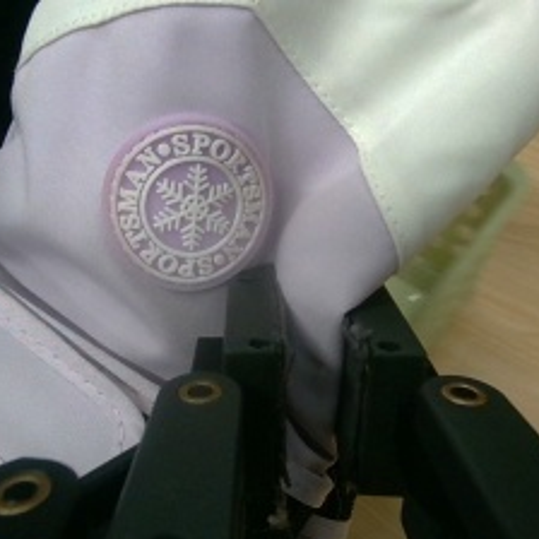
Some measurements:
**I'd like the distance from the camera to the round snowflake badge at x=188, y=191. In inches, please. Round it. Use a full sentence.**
The distance from the camera to the round snowflake badge at x=188, y=191 is 4 in.

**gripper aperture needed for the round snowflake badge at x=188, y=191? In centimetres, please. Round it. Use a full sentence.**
The width of the round snowflake badge at x=188, y=191 is 3 cm.

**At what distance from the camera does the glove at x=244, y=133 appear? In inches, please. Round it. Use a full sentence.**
From the viewpoint of this photo, the glove at x=244, y=133 is 3 in away.

